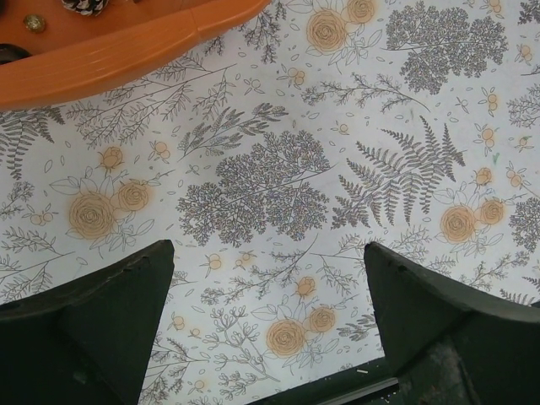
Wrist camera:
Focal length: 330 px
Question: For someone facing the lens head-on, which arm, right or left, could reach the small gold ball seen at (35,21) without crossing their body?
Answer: Right

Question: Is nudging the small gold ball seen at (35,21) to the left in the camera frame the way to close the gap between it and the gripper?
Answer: No

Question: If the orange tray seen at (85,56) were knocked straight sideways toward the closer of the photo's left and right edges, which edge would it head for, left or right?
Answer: Left

